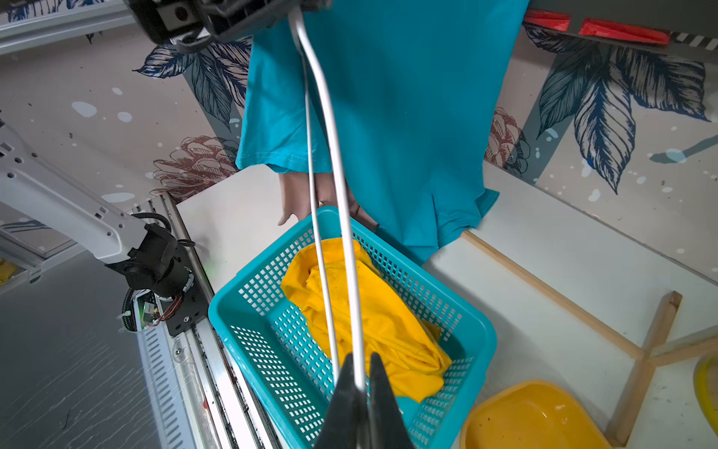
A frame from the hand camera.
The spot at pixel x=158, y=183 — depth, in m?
0.684 m
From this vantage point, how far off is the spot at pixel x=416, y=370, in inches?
12.8 in
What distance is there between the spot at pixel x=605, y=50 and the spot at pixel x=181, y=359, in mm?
911 mm
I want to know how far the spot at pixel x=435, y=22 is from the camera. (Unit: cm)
31.7 cm
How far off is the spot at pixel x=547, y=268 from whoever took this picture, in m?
0.489 m
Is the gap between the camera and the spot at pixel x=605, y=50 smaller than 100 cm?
yep
